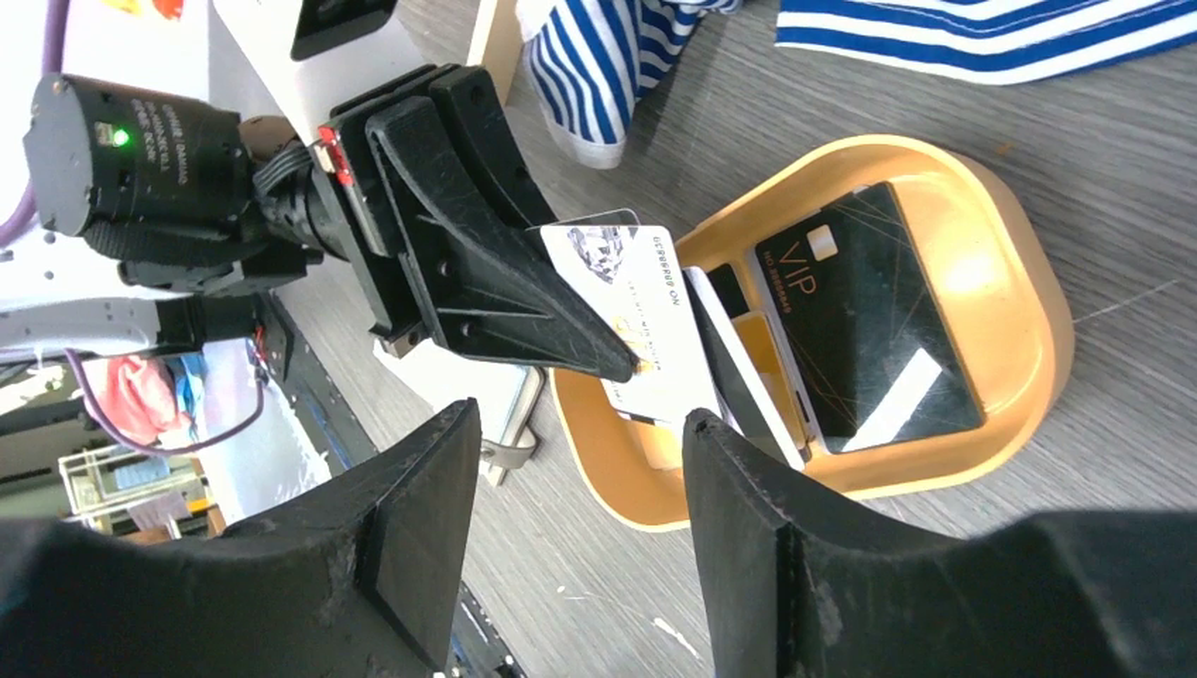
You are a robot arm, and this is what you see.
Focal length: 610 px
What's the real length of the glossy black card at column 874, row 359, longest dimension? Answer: 3.3 inches
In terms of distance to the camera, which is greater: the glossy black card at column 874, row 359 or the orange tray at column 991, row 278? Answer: the glossy black card
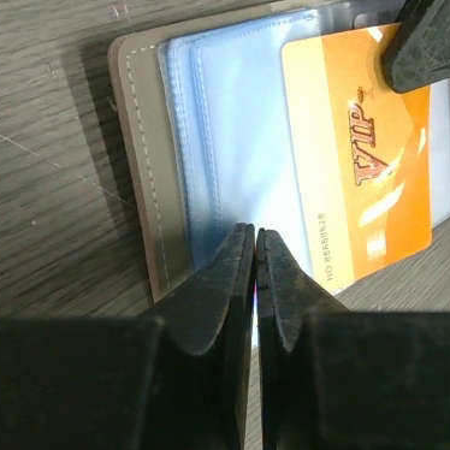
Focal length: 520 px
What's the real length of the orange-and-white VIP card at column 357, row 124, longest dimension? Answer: 3.3 inches
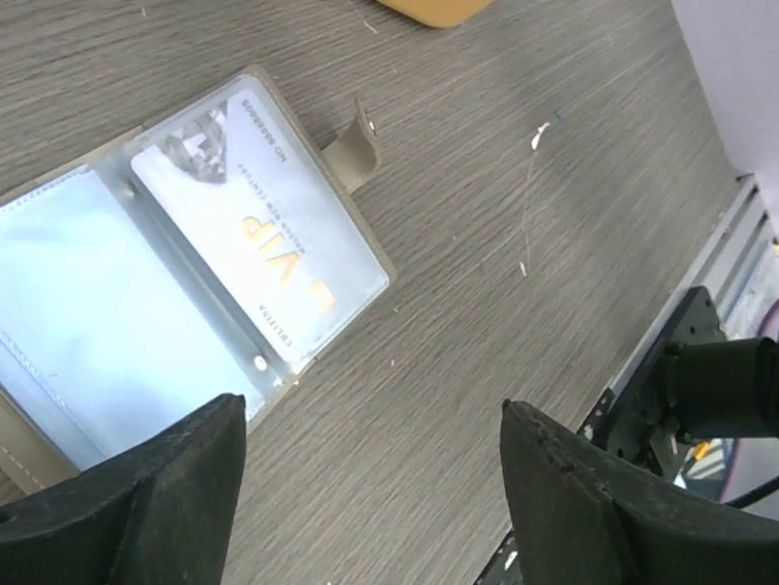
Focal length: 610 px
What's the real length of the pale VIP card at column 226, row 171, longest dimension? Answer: 3.7 inches
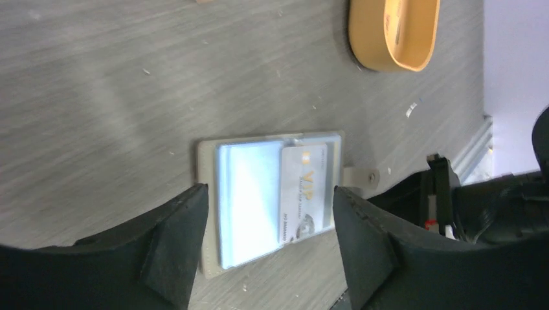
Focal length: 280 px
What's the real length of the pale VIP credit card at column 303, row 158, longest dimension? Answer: 3.3 inches
